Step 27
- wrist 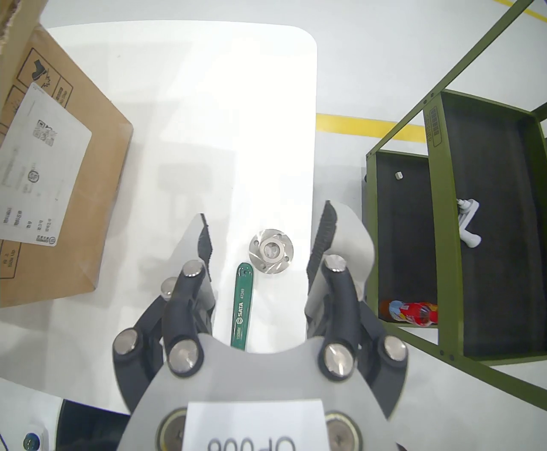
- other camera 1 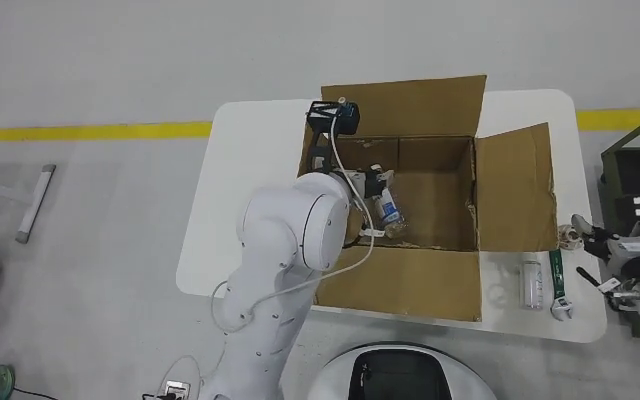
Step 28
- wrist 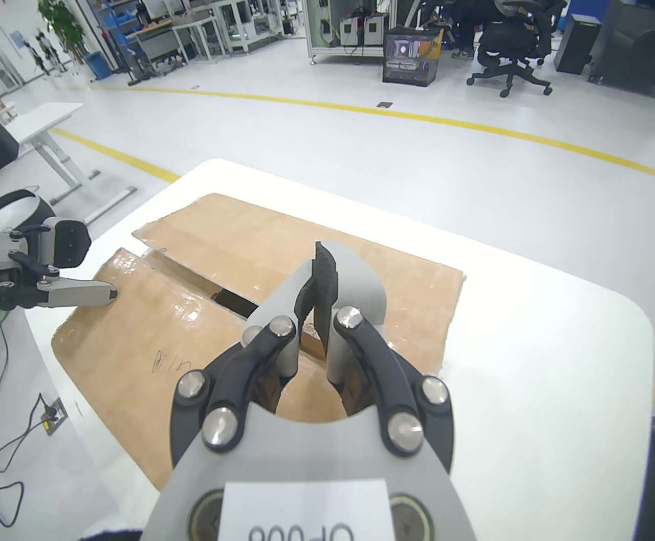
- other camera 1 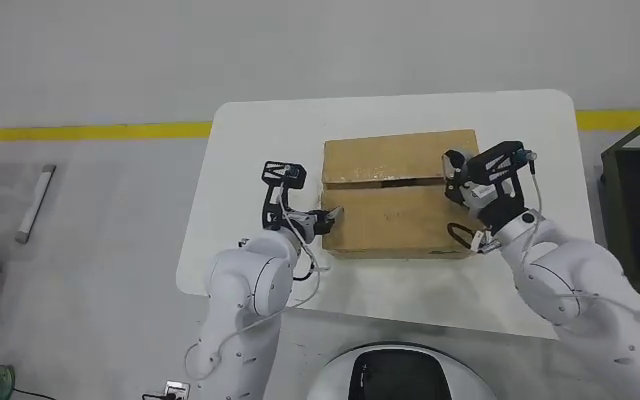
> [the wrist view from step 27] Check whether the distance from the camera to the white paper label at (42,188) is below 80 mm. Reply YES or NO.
NO.
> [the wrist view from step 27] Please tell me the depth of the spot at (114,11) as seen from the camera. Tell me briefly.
That's 1112 mm.
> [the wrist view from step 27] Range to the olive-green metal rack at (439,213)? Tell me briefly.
Around 458 mm.
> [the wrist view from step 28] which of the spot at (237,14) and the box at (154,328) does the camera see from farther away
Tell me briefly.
The spot at (237,14) is deeper.
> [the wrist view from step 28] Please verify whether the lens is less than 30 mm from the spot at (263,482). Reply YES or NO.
NO.
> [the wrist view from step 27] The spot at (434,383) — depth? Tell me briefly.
About 770 mm from the camera.
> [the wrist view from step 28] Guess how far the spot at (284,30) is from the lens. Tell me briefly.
Maybe 4308 mm.
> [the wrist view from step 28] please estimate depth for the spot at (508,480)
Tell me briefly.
Its depth is about 230 mm.
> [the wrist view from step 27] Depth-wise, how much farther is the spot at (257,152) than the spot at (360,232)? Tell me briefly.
191 mm.
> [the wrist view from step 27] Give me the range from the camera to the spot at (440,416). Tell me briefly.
It's about 743 mm away.
